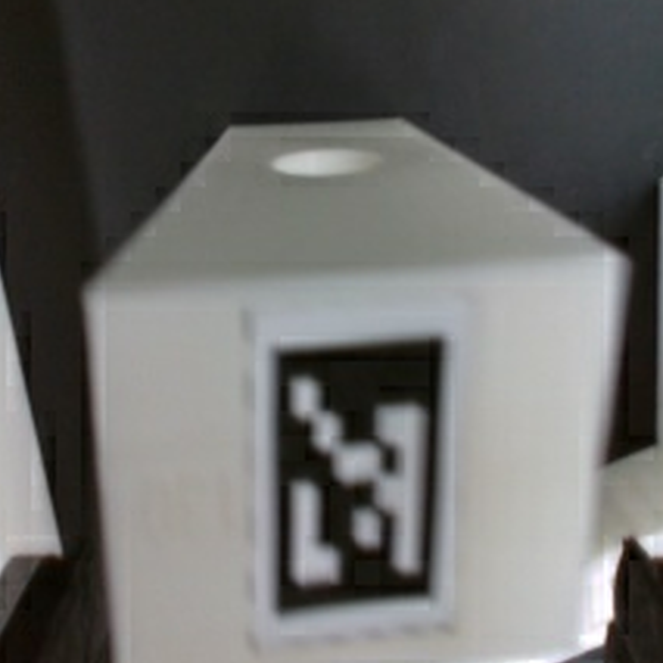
Range to the white block at x=340, y=331 in centimeters? Round it. Digits only.
=> 5
How far is it from the tag at x=371, y=456 over to the white block at x=340, y=331 in centimeters? Round it. Digits only.
=> 1
Give the depth of the tag at x=371, y=456 relative to the camera. Use centimeters. Round it. Digits only.
=> 6
closest to cam between the point at x=508, y=633 and the point at x=353, y=54?
=> point at x=508, y=633
which is nearer, the point at x=250, y=390 or the point at x=353, y=107
=> point at x=250, y=390
Depth comparison between the point at x=26, y=527 and the point at x=409, y=241: which is farther?
=> point at x=26, y=527
